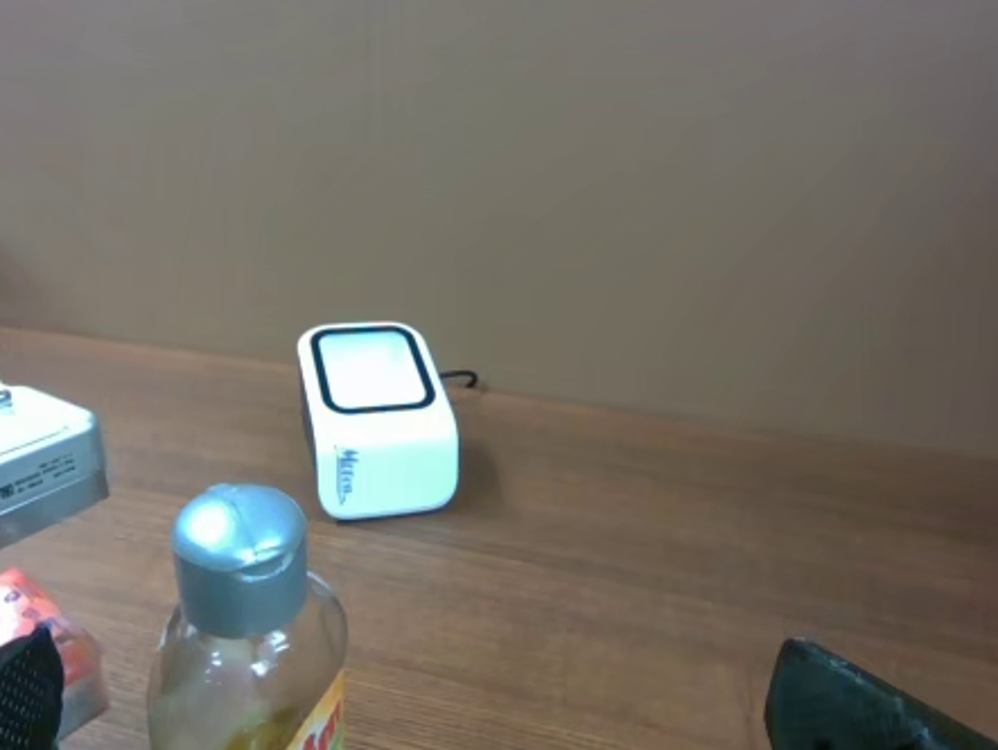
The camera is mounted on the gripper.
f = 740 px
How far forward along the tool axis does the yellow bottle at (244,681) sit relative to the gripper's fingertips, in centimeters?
6 cm
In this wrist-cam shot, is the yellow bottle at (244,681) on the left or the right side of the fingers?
Left
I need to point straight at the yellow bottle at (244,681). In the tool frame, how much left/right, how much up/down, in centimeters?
Left 4 cm, down 6 cm
